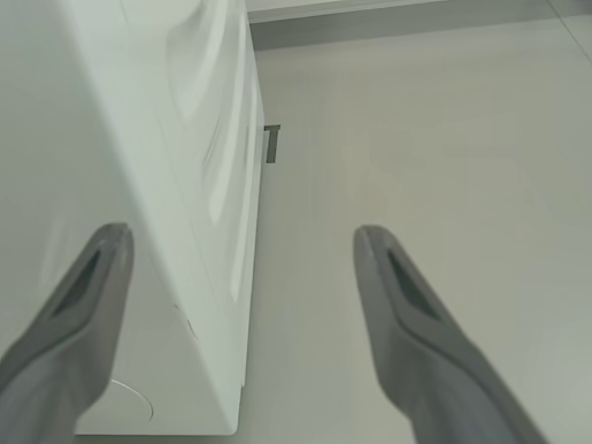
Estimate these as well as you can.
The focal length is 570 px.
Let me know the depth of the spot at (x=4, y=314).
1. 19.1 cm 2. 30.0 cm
2. 30.0 cm
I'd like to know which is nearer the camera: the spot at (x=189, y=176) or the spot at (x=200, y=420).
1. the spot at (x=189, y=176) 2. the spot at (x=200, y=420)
1. the spot at (x=189, y=176)
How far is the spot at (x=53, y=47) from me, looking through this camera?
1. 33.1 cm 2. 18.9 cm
2. 18.9 cm
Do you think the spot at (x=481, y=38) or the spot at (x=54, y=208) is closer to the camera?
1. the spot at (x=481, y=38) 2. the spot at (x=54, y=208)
2. the spot at (x=54, y=208)
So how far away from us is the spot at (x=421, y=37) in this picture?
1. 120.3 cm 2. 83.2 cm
2. 83.2 cm
